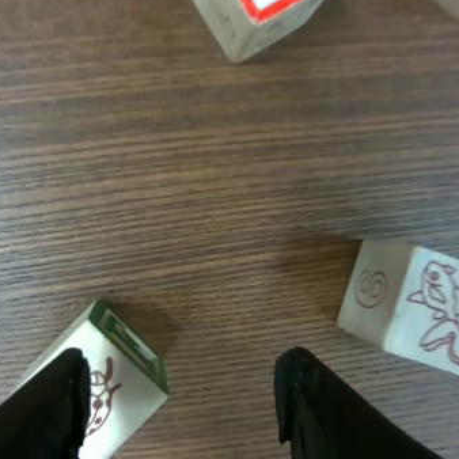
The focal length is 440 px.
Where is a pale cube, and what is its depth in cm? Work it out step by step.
Position in the image: (423, 296)
Edges: (404, 356), (437, 252)
Span in the image = sqrt((437 - 404)^2 + (356 - 252)^2) = 109 px
Actual span: about 2.9 cm
Distance = focal length * actual span / span in the image = 440 * 2.9 / 109 = 11.7 cm
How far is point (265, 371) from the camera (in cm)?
14.6
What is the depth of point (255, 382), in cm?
14.6
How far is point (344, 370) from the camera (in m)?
0.15
